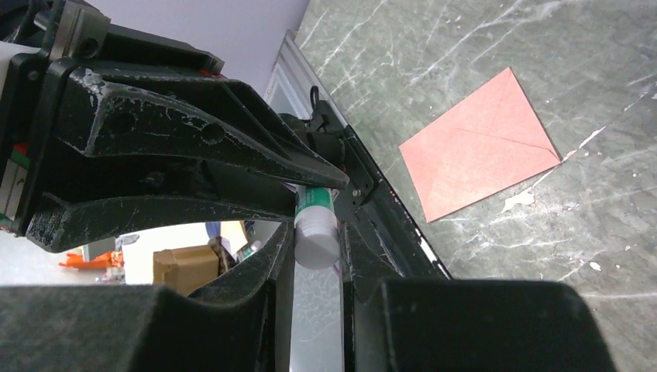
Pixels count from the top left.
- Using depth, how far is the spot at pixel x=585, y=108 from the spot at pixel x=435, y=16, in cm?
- about 20.3 centimetres
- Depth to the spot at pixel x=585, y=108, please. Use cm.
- about 28.9 centimetres
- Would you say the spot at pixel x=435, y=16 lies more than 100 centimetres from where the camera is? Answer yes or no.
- no
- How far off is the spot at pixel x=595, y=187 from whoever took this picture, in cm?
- about 28.6 centimetres
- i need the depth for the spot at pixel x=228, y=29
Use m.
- about 0.621 metres
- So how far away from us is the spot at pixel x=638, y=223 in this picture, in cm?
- about 26.5 centimetres
